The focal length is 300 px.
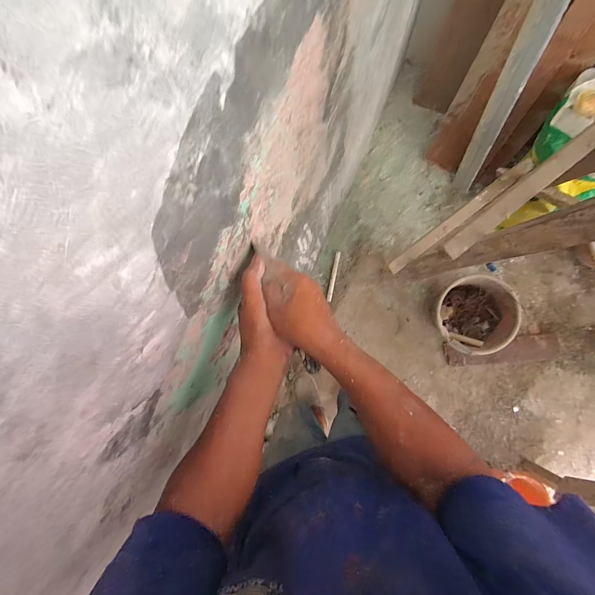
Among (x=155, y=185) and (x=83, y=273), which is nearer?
(x=83, y=273)

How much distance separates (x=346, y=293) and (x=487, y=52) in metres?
0.924

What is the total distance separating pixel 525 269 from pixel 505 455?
768mm

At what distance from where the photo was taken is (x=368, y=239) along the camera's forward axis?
129.5cm

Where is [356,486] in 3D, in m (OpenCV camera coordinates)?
(0.070, 0.222, 0.341)

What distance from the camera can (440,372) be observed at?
1.219 metres

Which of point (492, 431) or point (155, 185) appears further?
point (492, 431)

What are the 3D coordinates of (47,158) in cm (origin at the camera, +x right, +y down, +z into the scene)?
(-10.2, -5.7, 13.0)

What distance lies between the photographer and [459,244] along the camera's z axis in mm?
607

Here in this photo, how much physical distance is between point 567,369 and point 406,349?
0.649m

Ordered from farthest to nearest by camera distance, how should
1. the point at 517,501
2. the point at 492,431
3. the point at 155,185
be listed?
the point at 492,431, the point at 517,501, the point at 155,185

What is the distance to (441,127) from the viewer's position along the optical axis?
118.6 centimetres

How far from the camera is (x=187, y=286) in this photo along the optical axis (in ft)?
0.936

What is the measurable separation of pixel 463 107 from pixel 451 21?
271 millimetres

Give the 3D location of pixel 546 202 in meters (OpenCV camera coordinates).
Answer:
(0.807, -0.305, 0.925)

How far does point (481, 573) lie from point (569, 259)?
146.3cm

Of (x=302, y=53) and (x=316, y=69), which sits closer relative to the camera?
(x=302, y=53)

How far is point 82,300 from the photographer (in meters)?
0.176

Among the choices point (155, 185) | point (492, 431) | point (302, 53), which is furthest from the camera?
point (492, 431)

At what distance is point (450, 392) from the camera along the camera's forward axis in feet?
4.010

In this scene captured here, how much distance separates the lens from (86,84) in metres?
0.134

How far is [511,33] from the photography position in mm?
853

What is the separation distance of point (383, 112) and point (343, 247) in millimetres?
633
